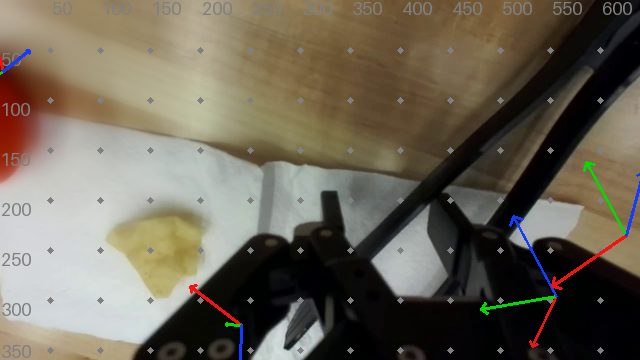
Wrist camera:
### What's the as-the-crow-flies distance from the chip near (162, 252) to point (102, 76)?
3.6 in

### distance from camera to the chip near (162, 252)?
7.8 in

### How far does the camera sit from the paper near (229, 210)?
7.5 in

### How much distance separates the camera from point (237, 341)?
3.2 in

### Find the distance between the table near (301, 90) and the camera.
6.5 in

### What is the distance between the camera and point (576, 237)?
7.2 in

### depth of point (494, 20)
5.8 in

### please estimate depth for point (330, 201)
6.2 in

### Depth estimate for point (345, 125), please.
6.6 in

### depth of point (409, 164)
6.8 in

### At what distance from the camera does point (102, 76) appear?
6.7 in

